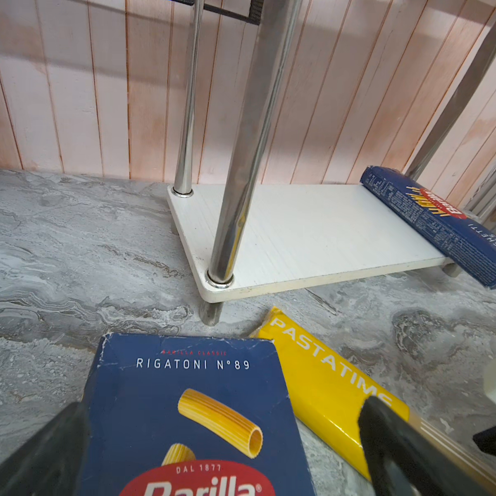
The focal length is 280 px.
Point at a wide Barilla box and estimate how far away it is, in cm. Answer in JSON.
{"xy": [480, 252], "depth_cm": 36.3}
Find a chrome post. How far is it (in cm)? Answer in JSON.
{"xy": [182, 184], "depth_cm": 37.6}
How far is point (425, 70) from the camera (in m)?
0.540
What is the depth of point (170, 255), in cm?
38.9
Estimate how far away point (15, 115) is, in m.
0.458
